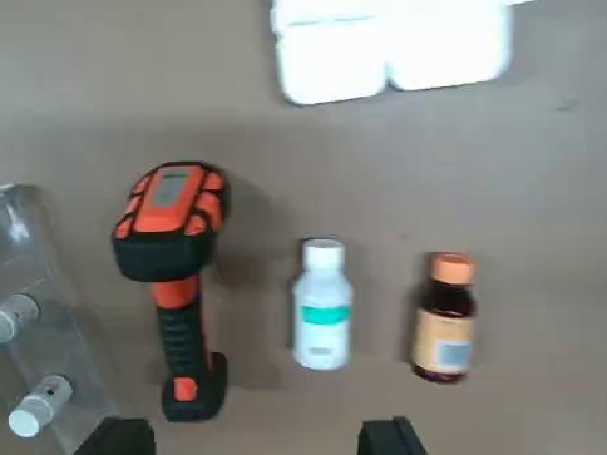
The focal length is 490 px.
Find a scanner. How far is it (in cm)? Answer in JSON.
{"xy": [176, 222], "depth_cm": 32.0}
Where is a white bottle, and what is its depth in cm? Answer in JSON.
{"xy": [322, 324], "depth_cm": 37.6}
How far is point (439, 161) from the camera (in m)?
0.370
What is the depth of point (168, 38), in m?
0.352
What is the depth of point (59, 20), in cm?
35.3
